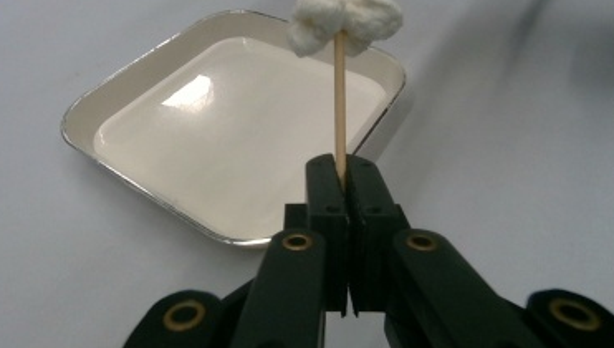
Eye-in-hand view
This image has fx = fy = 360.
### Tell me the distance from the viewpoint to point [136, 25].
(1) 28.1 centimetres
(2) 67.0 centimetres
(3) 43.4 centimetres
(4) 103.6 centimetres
1

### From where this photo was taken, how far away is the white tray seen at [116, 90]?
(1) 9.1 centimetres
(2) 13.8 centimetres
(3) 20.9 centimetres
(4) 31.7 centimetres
3

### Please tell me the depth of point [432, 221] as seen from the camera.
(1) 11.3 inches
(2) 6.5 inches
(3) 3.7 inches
2

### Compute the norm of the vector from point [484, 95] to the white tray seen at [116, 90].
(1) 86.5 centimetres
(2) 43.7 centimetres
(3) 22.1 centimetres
3

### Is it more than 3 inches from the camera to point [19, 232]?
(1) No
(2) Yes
2

